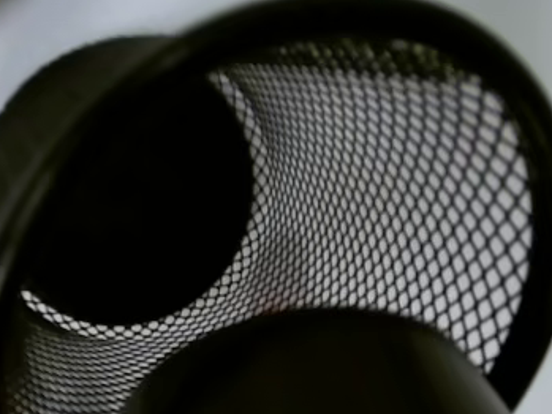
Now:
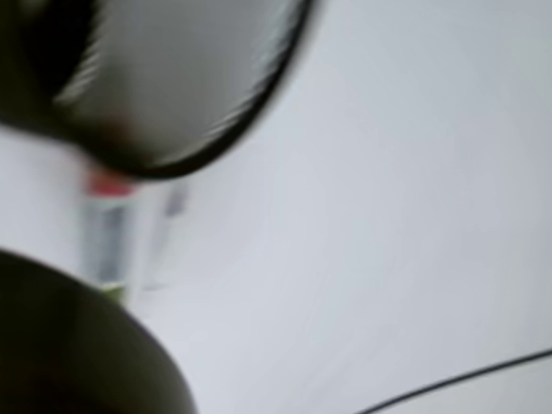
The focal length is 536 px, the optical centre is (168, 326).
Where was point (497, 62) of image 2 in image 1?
out of view
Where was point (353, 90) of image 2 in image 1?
out of view
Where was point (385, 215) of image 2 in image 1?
out of view
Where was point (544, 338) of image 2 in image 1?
out of view
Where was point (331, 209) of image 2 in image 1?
out of view
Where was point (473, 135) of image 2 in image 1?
out of view
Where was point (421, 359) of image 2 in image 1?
out of view
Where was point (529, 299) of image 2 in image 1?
out of view
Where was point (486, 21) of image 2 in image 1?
out of view
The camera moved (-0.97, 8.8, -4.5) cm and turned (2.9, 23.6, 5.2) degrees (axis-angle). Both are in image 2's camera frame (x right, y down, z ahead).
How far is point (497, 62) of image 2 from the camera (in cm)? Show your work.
In image 1: out of view, so can't triangulate
Depth ≈ 42.7 cm
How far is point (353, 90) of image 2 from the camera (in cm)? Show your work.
In image 1: out of view, so can't triangulate
Depth ≈ 34.0 cm
